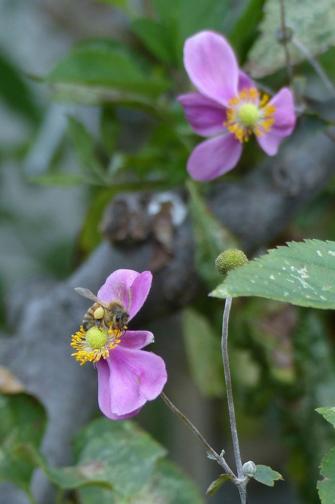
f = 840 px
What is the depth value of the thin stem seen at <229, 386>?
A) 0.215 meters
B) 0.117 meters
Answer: A)
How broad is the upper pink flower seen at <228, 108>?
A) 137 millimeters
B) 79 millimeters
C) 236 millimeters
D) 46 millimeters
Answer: D)
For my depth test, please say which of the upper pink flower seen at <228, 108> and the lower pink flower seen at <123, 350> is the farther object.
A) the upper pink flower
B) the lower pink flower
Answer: A)
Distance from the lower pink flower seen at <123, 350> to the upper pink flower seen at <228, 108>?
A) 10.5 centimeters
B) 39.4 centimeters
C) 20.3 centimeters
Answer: A)
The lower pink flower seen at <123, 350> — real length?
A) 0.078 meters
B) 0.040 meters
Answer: B)
